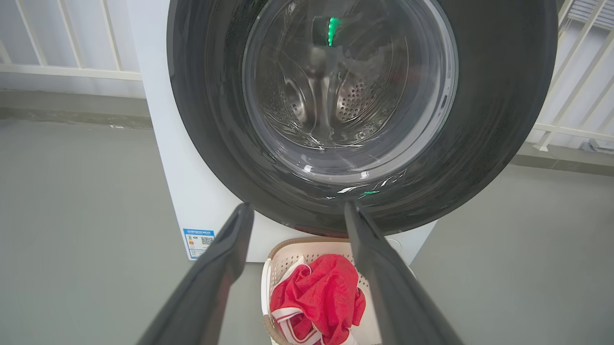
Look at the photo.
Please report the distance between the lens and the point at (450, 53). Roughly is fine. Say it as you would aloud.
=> Thirty-four centimetres
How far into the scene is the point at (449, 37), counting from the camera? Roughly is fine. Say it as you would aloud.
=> Thirty-two centimetres
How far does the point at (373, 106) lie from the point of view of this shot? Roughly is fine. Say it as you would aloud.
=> Forty-two centimetres
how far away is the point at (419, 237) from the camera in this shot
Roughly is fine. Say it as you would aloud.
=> Fifty-four centimetres
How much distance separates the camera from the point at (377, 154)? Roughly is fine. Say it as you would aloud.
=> Forty-six centimetres
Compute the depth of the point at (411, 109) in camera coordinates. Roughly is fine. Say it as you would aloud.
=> Forty-one centimetres
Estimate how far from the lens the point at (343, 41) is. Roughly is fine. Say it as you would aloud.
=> Thirty-five centimetres
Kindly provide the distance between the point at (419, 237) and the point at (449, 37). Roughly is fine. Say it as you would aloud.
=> Forty-one centimetres
